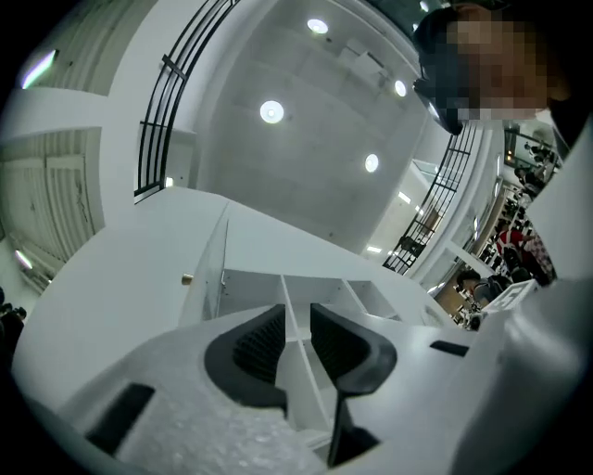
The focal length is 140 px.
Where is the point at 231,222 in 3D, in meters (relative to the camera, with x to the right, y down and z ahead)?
(-0.725, -0.159, 1.445)

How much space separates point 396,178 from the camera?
4715 millimetres

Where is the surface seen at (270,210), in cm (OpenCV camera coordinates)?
(-101.5, -99.0, 510.2)

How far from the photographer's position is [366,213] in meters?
5.543

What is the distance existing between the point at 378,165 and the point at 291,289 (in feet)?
19.051

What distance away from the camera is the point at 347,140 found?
13.471 ft

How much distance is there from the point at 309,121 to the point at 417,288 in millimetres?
5075

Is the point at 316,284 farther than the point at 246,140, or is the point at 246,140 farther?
the point at 246,140

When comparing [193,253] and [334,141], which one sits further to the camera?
[334,141]

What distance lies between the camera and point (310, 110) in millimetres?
3451

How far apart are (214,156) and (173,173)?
1.400m

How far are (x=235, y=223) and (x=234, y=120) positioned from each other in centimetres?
387.8

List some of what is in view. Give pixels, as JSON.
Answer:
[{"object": "door", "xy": [208, 269]}]

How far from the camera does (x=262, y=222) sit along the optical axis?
175.7 centimetres

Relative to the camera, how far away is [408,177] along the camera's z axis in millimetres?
4764

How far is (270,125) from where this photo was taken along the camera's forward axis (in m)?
3.546

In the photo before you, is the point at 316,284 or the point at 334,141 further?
the point at 334,141

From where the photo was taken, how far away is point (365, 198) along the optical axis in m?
5.256
